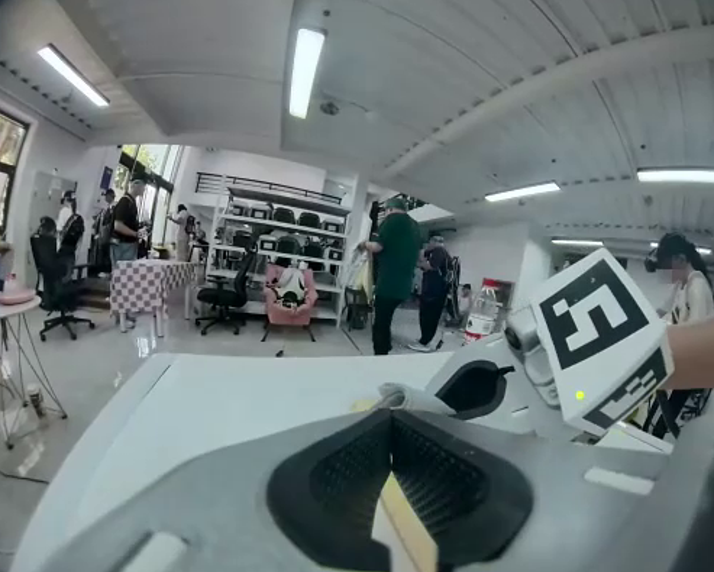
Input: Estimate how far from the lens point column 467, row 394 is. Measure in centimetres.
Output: 16.7
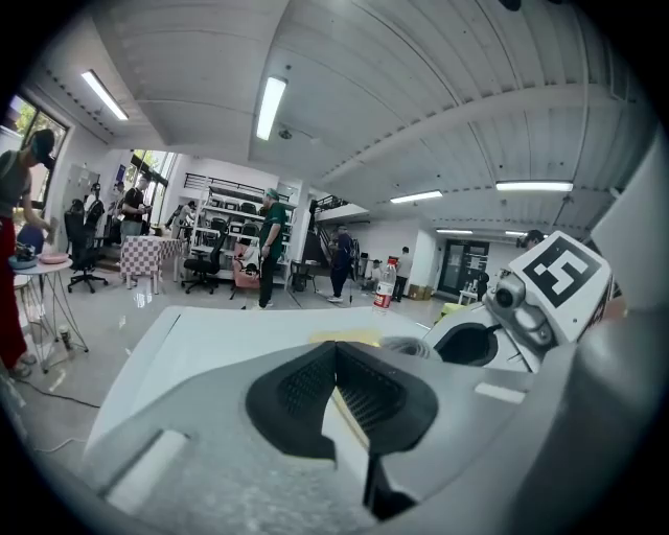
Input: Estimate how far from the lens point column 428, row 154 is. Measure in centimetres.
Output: 206.6
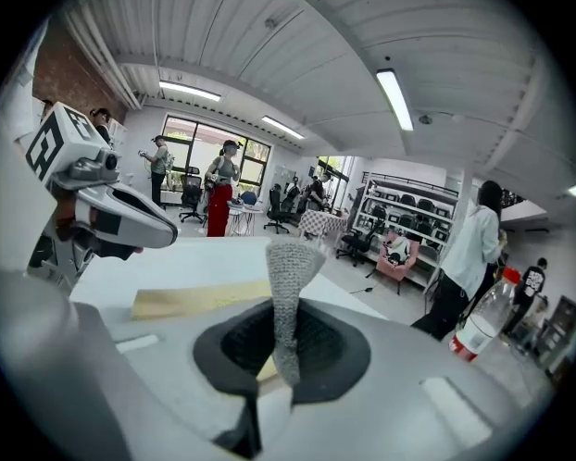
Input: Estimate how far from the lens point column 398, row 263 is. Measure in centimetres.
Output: 188.6
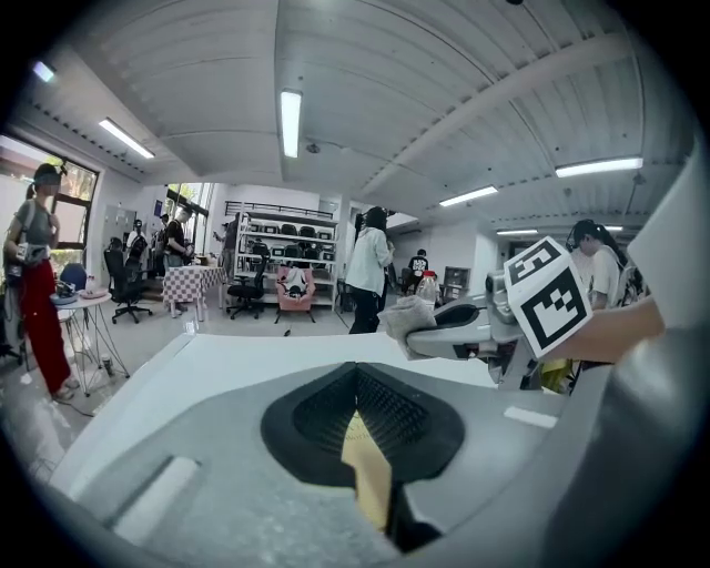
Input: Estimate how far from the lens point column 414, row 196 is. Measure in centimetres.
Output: 391.3
